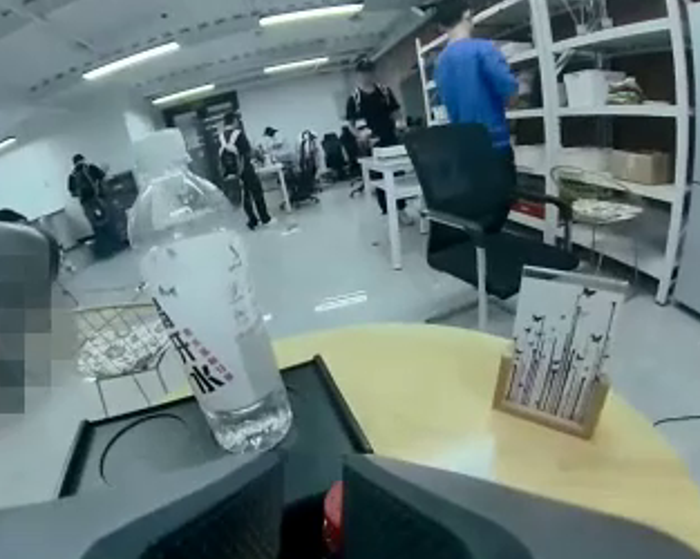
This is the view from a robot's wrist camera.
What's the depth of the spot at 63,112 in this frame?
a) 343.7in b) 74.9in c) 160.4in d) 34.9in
c)
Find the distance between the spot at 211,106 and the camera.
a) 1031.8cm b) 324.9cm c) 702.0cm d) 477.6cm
d)
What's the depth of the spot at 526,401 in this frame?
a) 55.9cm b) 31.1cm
b)
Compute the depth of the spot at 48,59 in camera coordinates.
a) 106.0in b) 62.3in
a)
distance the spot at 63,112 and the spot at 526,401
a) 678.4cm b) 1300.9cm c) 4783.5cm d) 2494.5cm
a)
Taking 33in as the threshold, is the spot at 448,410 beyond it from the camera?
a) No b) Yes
a)
